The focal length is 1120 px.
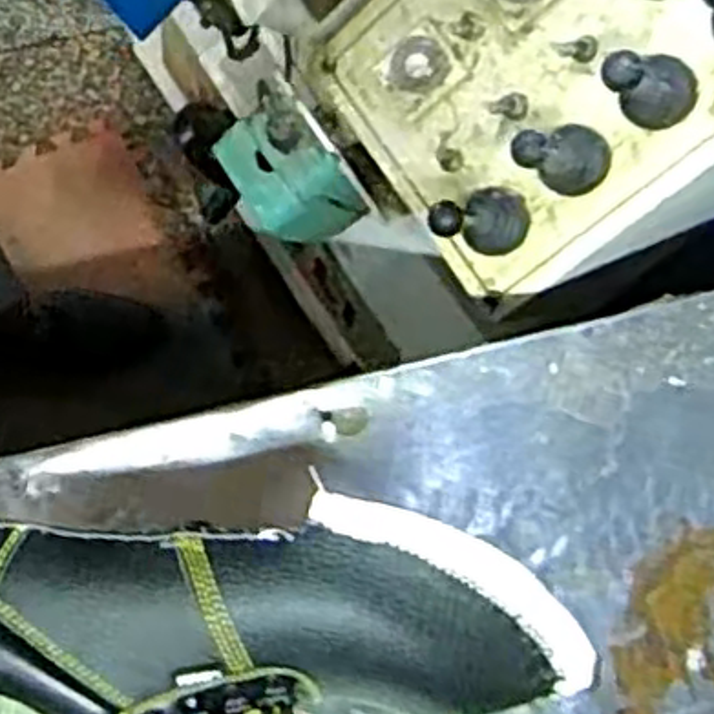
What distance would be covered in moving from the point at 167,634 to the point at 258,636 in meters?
0.039

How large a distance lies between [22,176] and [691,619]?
104.0 cm

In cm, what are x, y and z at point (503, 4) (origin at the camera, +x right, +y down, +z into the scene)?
(8.7, -21.5, 70.5)

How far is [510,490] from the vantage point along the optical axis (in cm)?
58.5

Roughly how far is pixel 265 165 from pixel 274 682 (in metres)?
0.385

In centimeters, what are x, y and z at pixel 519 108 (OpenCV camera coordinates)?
(9.7, -15.2, 70.9)

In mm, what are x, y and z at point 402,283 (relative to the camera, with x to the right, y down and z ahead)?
(40, -69, 1081)

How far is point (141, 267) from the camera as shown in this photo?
1.335 meters

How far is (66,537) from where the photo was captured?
468 mm

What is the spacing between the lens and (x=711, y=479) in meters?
0.600

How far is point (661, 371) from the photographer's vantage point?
2.016ft

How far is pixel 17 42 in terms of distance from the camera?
1.428 metres

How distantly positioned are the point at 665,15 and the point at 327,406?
0.301 metres

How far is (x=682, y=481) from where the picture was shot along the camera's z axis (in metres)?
0.599

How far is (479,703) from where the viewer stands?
1.613 ft

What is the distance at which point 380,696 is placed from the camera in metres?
0.487
